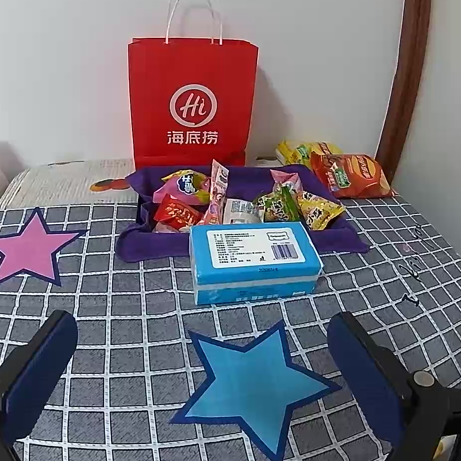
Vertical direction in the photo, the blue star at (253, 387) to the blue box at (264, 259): up.
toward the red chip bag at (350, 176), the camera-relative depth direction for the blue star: farther
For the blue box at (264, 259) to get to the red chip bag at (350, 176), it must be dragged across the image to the right.
